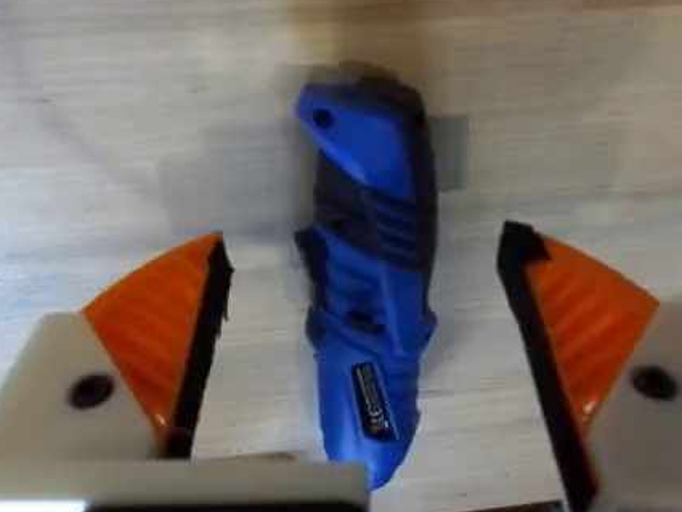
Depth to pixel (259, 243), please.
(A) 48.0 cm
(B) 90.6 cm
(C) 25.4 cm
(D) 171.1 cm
(C)
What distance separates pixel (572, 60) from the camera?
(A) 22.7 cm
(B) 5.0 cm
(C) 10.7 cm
(A)
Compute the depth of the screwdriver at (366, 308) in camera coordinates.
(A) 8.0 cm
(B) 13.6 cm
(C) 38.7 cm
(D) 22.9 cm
(D)
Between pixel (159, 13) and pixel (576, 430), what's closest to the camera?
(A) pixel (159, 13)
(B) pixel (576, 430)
(B)
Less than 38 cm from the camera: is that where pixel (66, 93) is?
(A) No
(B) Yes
(B)
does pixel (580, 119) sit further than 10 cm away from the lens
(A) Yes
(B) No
(A)
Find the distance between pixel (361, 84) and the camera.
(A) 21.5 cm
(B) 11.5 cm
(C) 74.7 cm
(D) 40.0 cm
(A)
